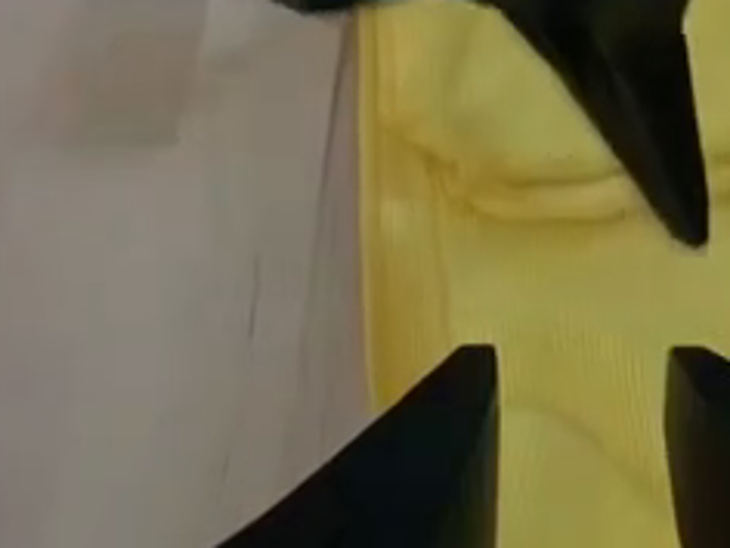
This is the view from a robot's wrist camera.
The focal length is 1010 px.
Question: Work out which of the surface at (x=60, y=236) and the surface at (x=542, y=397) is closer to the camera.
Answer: The surface at (x=542, y=397)

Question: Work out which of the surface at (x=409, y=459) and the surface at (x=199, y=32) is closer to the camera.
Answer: The surface at (x=409, y=459)

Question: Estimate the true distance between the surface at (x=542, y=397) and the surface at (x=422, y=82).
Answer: 9.9 centimeters

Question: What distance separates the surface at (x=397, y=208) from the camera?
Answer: 28.9 centimeters

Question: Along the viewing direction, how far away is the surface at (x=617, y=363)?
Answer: 26.3 centimeters

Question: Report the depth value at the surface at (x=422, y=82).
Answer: 29.2 centimeters

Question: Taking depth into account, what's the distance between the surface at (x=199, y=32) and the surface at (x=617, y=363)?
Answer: 17.7 centimeters

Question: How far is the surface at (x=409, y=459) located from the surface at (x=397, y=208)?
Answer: 21.4 centimeters

